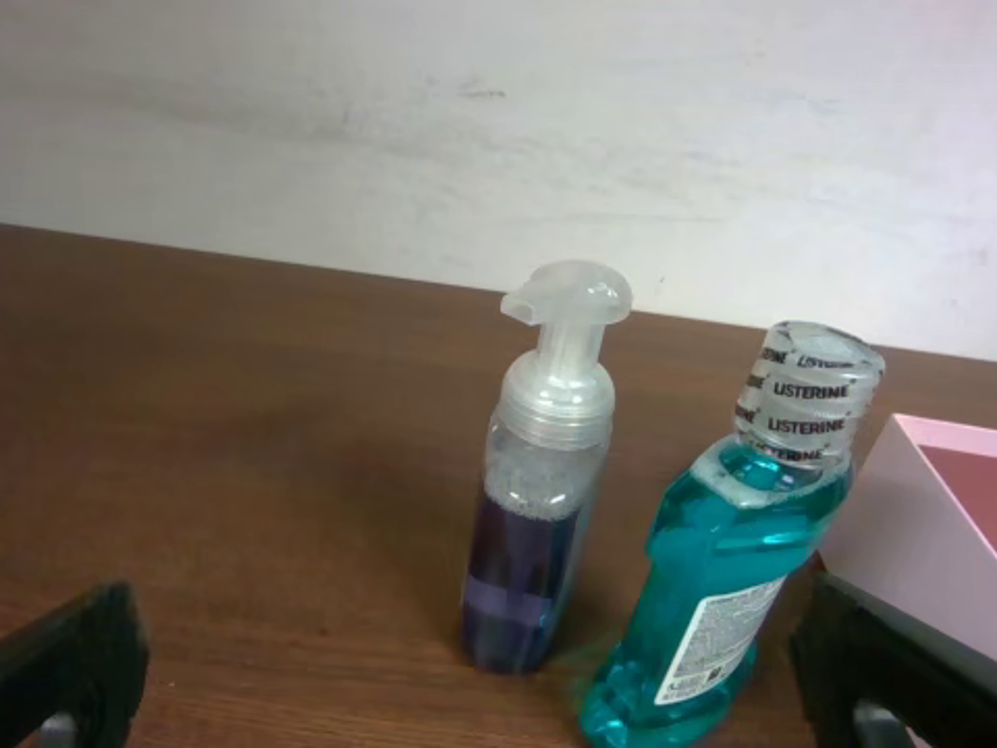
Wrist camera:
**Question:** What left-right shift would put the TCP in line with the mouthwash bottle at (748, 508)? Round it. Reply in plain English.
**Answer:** The horizontal offset in the image from the tool tip to the mouthwash bottle at (748, 508) is 8 cm right.

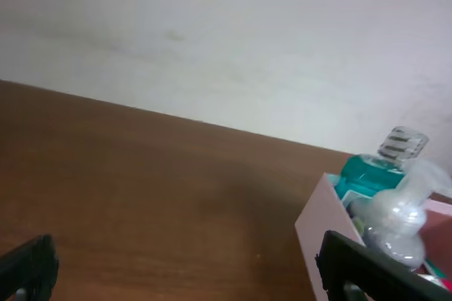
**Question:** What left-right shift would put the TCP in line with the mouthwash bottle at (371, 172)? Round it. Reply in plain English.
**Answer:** The horizontal offset in the image from the tool tip to the mouthwash bottle at (371, 172) is 20 cm right.

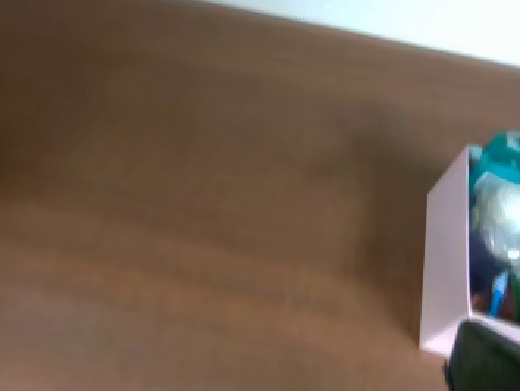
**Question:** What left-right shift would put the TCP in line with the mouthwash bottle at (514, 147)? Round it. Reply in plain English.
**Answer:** The horizontal offset in the image from the tool tip to the mouthwash bottle at (514, 147) is 27 cm right.

